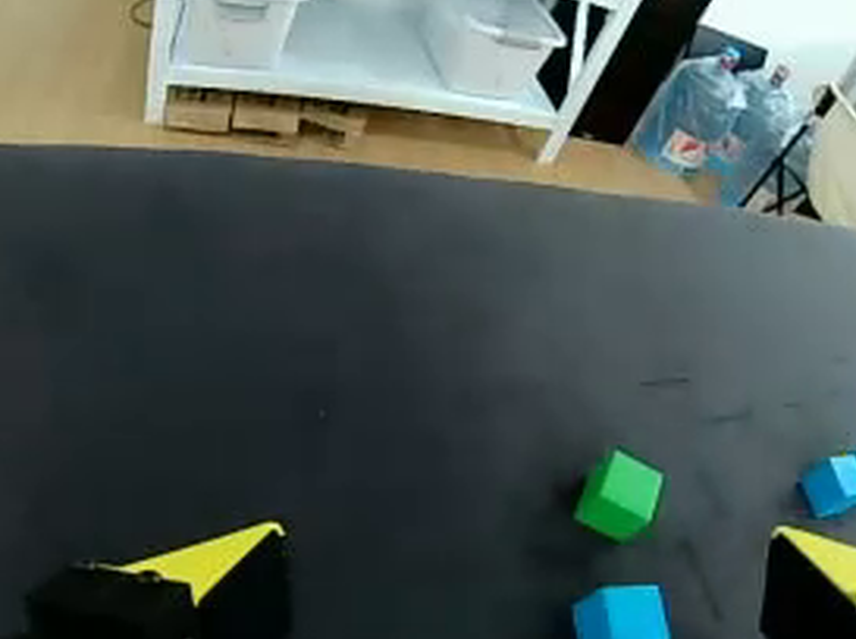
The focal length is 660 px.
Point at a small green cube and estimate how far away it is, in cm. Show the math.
Pixel: (625, 487)
Edges: (602, 533), (639, 460)
Size in pixels = sqrt((639 - 602)^2 + (533 - 460)^2) = 82 px
Actual size ≈ 4.1 cm
Distance from the camera = focal length * actual size / size in pixels = 660 * 4.1 / 82 = 33.0 cm
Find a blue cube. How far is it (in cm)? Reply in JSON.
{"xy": [625, 624], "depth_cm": 25.7}
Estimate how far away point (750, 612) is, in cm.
31.8
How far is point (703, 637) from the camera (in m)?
0.297
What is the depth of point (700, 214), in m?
0.583
